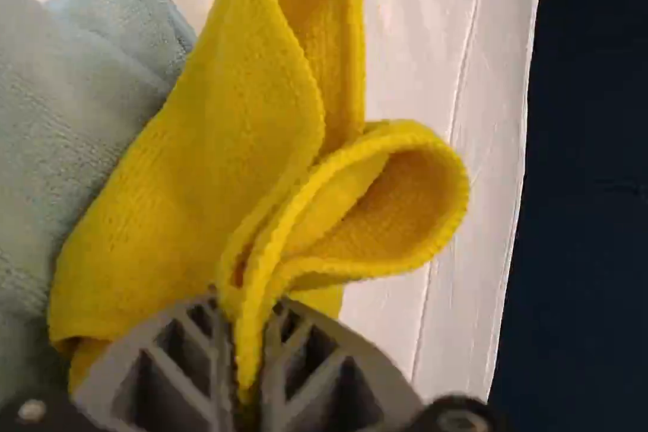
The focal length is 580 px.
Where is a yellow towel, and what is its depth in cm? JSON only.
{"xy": [232, 151], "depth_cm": 12.5}
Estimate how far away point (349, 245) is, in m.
0.130
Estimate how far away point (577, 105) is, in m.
1.410
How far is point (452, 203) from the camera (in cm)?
12.5
